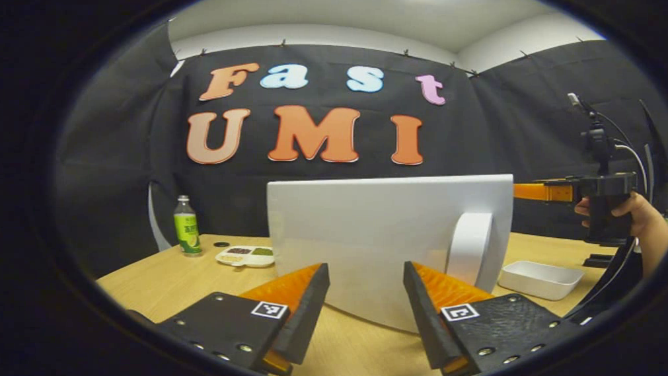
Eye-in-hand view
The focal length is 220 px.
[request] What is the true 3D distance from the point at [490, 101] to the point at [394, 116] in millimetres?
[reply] 609 mm
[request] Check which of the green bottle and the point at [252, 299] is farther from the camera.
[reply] The green bottle
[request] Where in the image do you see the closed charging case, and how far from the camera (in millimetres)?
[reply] Closed charging case not found
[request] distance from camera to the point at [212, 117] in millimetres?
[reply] 865 mm
